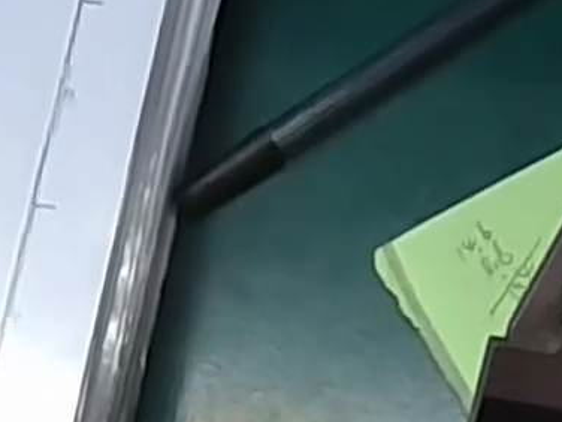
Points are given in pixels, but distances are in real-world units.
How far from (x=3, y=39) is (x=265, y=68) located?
0.063 metres

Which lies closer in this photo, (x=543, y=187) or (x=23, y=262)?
(x=23, y=262)

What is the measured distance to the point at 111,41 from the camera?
0.225 meters

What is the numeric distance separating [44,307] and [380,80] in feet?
0.304

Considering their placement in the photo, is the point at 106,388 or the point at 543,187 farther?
the point at 543,187

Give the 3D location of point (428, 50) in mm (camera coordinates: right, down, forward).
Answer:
(35, -37, 247)

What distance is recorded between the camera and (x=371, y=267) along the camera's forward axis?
231 mm

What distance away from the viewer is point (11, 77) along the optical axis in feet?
0.742

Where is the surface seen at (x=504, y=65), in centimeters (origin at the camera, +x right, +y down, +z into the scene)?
(5.3, -3.4, 24.6)

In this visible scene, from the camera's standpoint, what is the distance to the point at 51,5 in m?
0.231

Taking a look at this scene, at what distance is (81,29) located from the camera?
0.227m

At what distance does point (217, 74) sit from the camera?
0.259 metres

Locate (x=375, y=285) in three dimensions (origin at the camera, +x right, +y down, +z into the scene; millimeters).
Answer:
(21, 16, 230)

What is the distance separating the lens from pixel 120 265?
21.1 centimetres

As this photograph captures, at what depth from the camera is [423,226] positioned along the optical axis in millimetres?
232

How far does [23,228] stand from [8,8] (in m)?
0.051

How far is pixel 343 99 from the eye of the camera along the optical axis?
24.3cm

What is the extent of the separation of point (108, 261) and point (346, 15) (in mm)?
102

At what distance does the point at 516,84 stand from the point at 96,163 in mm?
98

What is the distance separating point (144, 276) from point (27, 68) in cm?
4.9
